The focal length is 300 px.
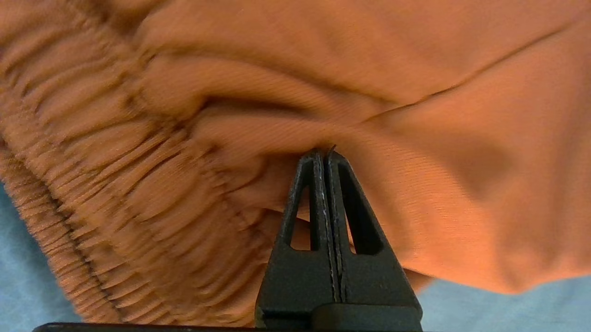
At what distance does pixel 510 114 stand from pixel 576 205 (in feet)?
0.312

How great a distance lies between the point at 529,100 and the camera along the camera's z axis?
217mm

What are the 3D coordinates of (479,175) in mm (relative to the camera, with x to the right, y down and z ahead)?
(126, 4, 203)

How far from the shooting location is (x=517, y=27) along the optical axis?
202 mm

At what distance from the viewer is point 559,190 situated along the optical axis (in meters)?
0.239

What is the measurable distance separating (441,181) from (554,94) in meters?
0.129

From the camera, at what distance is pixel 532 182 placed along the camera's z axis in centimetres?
22.9

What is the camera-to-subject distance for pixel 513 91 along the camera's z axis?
0.210m

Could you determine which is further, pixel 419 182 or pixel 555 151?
pixel 555 151

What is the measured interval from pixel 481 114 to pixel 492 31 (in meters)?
0.054

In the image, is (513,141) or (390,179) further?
(513,141)

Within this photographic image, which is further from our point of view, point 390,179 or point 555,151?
point 555,151

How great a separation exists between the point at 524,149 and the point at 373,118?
0.461 feet

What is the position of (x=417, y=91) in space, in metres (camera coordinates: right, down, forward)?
(0.072, -0.047, 0.178)

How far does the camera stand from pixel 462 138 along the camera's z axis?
19.7 centimetres

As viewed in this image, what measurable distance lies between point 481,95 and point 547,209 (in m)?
0.115

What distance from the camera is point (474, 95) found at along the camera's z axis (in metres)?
0.196

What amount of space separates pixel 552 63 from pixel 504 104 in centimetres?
5.1

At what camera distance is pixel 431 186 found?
0.592 ft

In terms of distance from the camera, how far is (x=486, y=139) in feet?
0.679

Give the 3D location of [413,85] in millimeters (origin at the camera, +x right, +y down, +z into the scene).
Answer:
(70, -50, 177)
